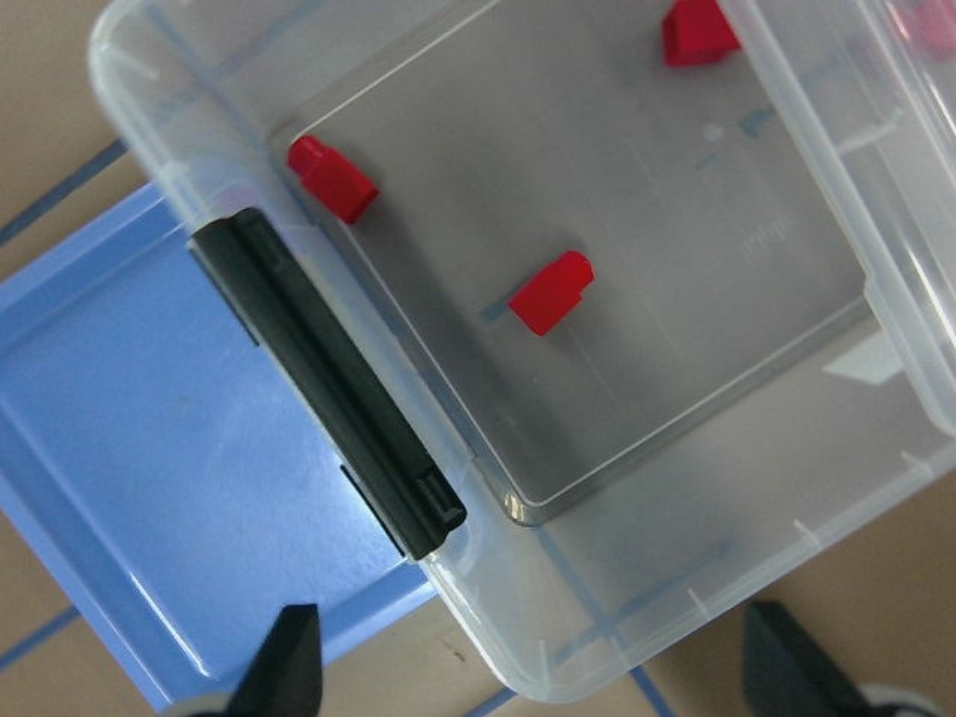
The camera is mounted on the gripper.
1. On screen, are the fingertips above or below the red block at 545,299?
below
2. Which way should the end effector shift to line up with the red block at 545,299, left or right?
right
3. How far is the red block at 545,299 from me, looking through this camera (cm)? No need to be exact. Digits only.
45
